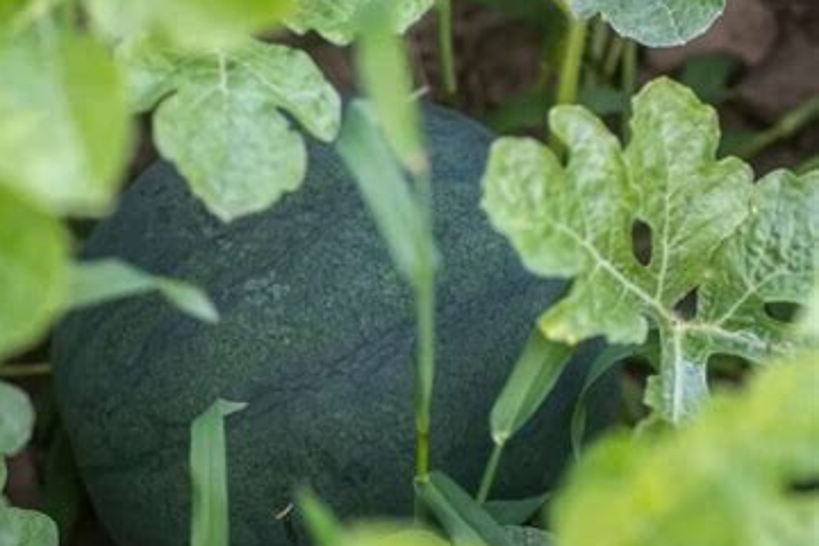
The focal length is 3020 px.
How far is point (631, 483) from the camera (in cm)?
97.6
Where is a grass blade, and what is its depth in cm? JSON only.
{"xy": [210, 508], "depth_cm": 123.7}
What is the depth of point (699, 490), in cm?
97.4
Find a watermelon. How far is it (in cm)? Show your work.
Position in the image: (299, 362)
Edges: (71, 435), (558, 285)
Size in the image = √((558 - 71)² + (435 - 285)²) = 510 px
Real size ≈ 22.8 cm
Depth = focal length · real size / size in the image = 3020 · 22.8 / 510 = 135.0 cm
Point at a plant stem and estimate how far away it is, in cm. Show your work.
Position in the image: (424, 333)
Edges: (422, 481), (426, 176)
Size in the image = √((426 - 422)² + (481 - 176)²) = 305 px
Real size ≈ 11.2 cm
Depth = focal length · real size / size in the image = 3020 · 11.2 / 305 = 110.9 cm
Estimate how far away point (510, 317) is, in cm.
135.5
